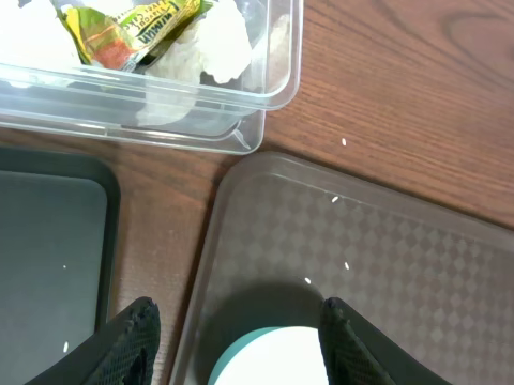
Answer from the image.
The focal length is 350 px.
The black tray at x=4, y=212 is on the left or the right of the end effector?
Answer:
left
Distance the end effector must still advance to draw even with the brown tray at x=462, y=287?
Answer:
192mm
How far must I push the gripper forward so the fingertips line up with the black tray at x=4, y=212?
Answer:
130mm
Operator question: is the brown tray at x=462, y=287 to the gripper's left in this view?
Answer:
nope
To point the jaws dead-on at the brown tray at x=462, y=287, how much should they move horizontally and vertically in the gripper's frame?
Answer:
right: 220mm, down: 159mm
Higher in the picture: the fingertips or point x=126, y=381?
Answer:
the fingertips
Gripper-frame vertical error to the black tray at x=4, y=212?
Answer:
down: 41mm
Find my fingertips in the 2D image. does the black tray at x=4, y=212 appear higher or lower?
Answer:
higher
